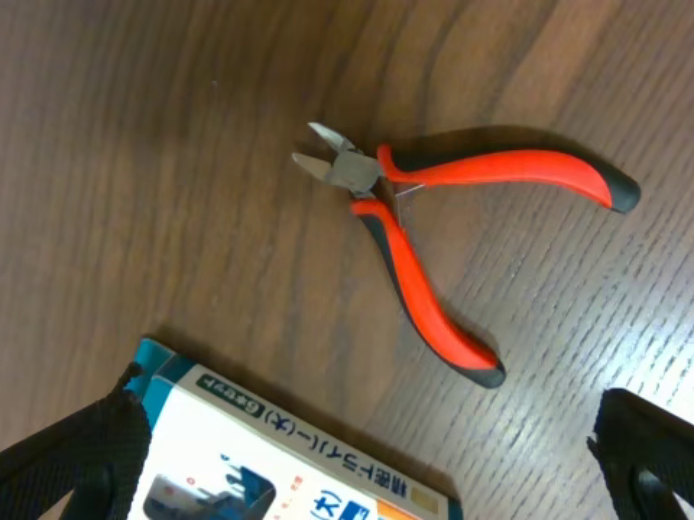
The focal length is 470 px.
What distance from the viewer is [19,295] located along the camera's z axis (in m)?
0.205

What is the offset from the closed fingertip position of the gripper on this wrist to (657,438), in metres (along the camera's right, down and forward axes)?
(0.047, -0.005, -0.020)

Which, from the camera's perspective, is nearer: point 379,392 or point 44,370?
point 379,392

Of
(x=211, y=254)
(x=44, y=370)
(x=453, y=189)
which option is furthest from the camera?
(x=44, y=370)

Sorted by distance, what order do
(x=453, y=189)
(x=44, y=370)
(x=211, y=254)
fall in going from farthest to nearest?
(x=44, y=370) > (x=211, y=254) > (x=453, y=189)

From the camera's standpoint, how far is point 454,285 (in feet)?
0.544

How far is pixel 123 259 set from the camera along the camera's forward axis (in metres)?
0.190

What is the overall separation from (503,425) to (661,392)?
0.056 meters

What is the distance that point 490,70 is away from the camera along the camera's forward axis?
147 millimetres

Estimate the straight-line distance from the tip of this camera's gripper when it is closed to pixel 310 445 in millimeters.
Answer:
93

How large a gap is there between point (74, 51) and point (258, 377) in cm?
14.0

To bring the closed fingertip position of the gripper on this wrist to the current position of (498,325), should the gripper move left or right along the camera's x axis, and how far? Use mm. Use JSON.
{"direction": "right", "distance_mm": 50}

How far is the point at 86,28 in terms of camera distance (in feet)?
0.558

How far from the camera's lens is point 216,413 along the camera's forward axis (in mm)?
173

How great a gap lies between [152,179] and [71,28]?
6.0 centimetres

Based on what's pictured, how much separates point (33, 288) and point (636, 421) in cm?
22.1

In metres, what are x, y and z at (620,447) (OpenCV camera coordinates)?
(0.051, 0.035, 0.084)

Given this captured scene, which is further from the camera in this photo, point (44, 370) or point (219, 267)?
point (44, 370)

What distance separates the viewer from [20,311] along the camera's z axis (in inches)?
8.13

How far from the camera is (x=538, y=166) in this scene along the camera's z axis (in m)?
0.138

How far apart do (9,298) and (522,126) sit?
0.218 m

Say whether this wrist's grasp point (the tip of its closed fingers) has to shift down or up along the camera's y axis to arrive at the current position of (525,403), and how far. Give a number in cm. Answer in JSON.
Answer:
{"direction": "down", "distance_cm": 1.9}

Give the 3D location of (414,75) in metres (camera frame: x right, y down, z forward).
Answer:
(0.022, -0.060, 0.152)

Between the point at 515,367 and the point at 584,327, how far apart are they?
0.092 ft

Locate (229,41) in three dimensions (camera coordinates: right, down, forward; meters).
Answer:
(-0.040, -0.075, 0.161)

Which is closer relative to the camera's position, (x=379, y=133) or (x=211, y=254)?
(x=379, y=133)

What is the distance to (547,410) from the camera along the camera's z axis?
6.72 inches
